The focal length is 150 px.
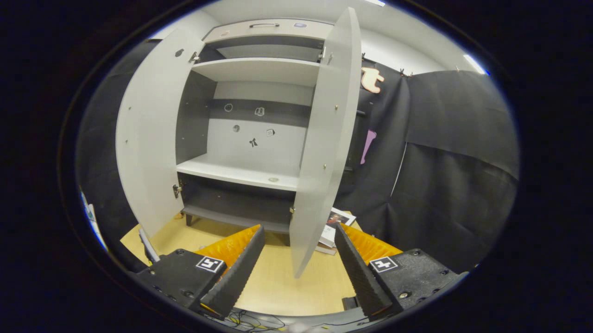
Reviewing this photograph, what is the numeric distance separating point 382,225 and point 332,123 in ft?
4.066

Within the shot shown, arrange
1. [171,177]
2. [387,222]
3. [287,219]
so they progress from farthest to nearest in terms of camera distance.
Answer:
1. [387,222]
2. [287,219]
3. [171,177]

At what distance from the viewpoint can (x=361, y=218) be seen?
1.126 meters

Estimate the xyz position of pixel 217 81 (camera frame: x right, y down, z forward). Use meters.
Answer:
(-0.389, -0.495, 0.521)

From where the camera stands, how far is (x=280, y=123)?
0.636m

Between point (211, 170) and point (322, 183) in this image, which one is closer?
point (322, 183)

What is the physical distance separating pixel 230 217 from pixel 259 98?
62.8cm

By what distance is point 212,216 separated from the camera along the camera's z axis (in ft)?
1.829

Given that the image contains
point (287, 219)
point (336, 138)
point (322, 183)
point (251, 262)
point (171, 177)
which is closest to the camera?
point (251, 262)

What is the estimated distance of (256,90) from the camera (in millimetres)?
578

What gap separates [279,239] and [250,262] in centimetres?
57.7

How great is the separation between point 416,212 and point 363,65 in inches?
49.39

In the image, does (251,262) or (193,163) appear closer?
(251,262)

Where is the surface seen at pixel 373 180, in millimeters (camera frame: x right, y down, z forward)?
(579, 87, 1008)

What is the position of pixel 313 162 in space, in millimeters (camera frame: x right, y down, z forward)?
(36, -18, 320)

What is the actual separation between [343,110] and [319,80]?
0.862ft

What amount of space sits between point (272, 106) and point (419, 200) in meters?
1.106

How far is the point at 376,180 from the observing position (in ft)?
3.295

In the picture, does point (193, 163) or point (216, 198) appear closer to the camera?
point (193, 163)

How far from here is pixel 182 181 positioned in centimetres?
48.4

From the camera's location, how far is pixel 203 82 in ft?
1.431

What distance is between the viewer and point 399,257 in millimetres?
61

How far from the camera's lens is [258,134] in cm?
65.3
